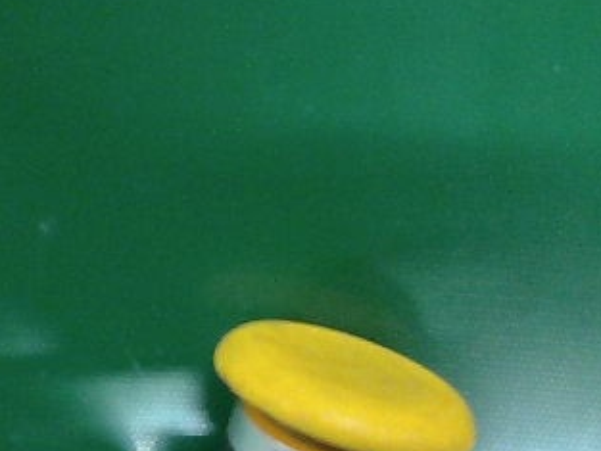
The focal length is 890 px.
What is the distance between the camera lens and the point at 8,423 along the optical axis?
0.14 metres

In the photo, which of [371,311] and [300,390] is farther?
[371,311]

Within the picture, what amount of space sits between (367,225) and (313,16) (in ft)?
0.11

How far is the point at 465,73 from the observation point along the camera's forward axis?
0.469 ft

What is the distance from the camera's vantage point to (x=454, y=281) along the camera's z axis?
5.83 inches

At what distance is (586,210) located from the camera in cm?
14.8

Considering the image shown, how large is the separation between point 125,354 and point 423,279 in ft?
0.16

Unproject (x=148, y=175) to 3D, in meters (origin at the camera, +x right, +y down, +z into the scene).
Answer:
(-0.024, -0.008, 0.141)

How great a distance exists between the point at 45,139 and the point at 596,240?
89mm

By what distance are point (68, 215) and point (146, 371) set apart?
0.03 metres

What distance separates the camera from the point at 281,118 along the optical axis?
0.14 m

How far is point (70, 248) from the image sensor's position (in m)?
0.14

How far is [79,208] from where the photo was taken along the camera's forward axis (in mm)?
140

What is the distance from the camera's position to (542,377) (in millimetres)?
152

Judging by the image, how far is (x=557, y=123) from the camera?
146 mm

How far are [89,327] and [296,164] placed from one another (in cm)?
4.3

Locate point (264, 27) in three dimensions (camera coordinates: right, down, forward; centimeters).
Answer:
(-0.6, -3.0, 13.9)

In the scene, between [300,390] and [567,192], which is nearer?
[300,390]

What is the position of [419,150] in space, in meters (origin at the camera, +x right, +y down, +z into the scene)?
(0.018, -0.012, 0.144)
